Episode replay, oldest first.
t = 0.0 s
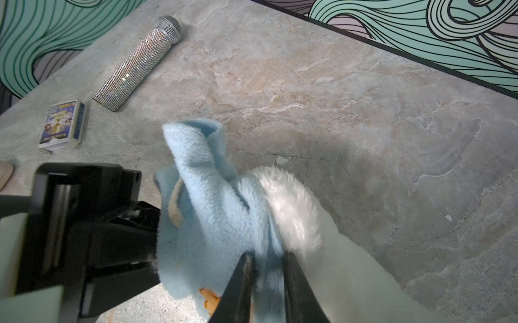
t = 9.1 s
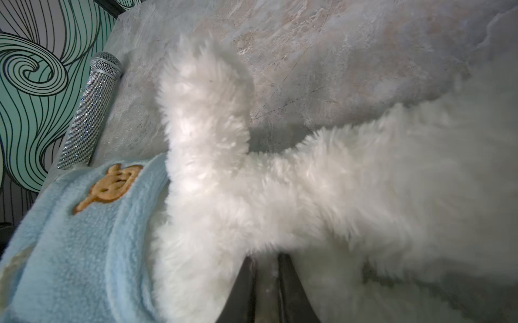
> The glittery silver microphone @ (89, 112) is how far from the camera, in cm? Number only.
34.8
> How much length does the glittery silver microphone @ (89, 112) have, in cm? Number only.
21.4
